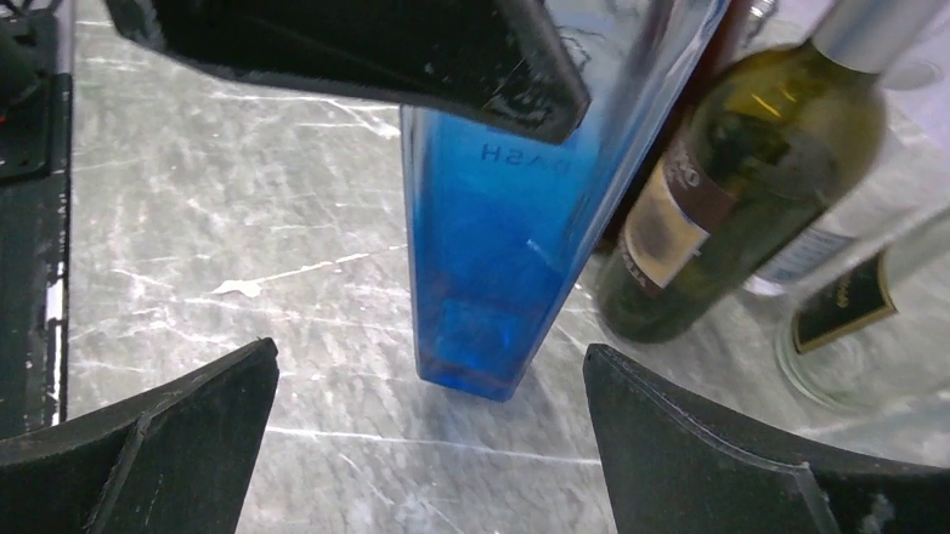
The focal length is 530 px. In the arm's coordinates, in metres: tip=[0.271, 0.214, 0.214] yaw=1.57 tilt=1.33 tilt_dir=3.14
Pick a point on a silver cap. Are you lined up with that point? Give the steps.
Silver cap: pixel (865, 30)
Going straight down, the gripper lands at: (434, 463)
Offset right in the image ≈ 0.140 m
Offset up in the image ≈ 0.102 m
Image right, in the arm's axes = (cos(yaw), sin(yaw)) = (cos(1.57), sin(1.57)) = (0.001, 1.000)
Image up, in the arm's axes = (-sin(yaw), cos(yaw)) = (-1.000, 0.001)
Move = offset right · image right + offset up · image up = 0.140 · (0.001, 1.000) + 0.102 · (-1.000, 0.001) = (-0.102, 0.140) m
Target = tip + move = (0.271, 0.214) + (-0.102, 0.140) = (0.169, 0.354) m
Length of the move = √((-0.102)² + 0.140²) = 0.173 m
Lined up (within 0.02 m)? 0.173 ≥ 0.02, so no
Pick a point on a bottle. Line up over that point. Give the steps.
Bottle: pixel (773, 151)
Going straight down, the gripper lands at: (434, 463)
Offset right in the image ≈ 0.135 m
Offset up in the image ≈ 0.094 m
Image right, in the arm's axes = (cos(yaw), sin(yaw)) = (cos(1.57), sin(1.57)) = (0.001, 1.000)
Image up, in the arm's axes = (-sin(yaw), cos(yaw)) = (-1.000, 0.001)
Move = offset right · image right + offset up · image up = 0.135 · (0.001, 1.000) + 0.094 · (-1.000, 0.001) = (-0.094, 0.135) m
Target = tip + move = (0.271, 0.214) + (-0.094, 0.135) = (0.177, 0.349) m
Length of the move = √((-0.094)² + 0.135²) = 0.165 m
Lined up already (within 0.02 m)? 0.165 ≥ 0.02, so no
